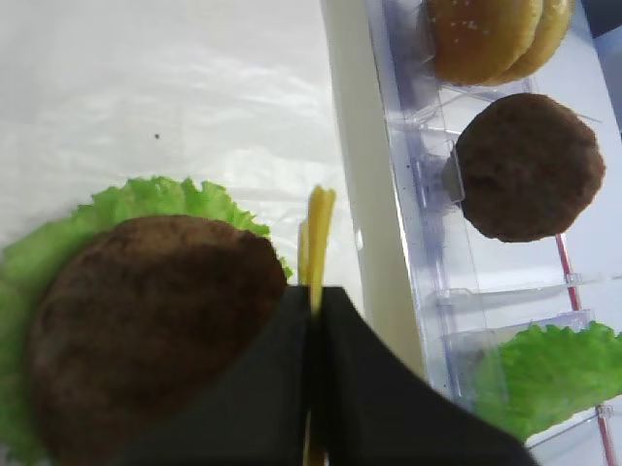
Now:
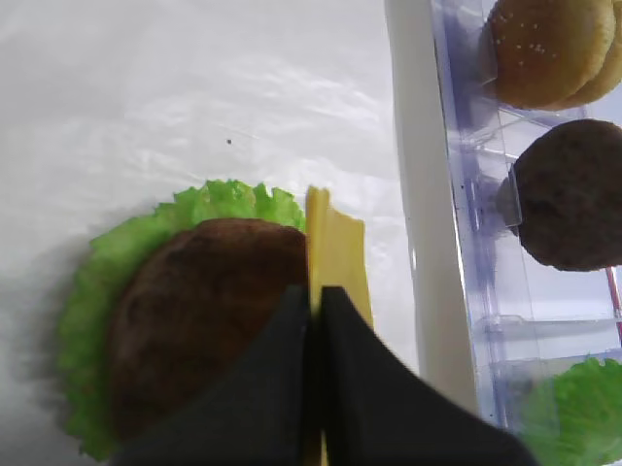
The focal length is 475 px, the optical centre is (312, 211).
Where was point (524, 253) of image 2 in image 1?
[469, 228]
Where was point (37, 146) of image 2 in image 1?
out of view
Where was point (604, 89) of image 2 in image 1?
[539, 62]
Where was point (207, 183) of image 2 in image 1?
[129, 181]
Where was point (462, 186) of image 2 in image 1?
[407, 166]
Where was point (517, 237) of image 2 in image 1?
[461, 212]
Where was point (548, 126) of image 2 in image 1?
[491, 101]
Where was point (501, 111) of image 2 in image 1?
[442, 88]
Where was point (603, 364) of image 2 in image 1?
[544, 330]
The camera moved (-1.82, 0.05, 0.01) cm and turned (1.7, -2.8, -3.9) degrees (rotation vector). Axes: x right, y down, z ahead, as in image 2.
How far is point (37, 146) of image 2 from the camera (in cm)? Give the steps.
In image 1: out of view, so can't triangulate
Depth by eye ≈ 17.2 cm
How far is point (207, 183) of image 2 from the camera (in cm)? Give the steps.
In image 1: (129, 181)
Lens distortion: small
Corrected for the turn = (129, 181) rotated by (-1.7, 2.8, 3.9) degrees = (157, 184)
Parallax in x = 157 - 207 = -50 px
Pixels from centre = 157 - 312 = -155 px
Depth = (focal length * move right - pixels from centre * move ahead) / parallax = (475 * (-1.82) - (-155) * 0.01) / (-50) = (-864.5 - (-1.55)) / (-50) = -862.95 / (-50) = 17.3 cm
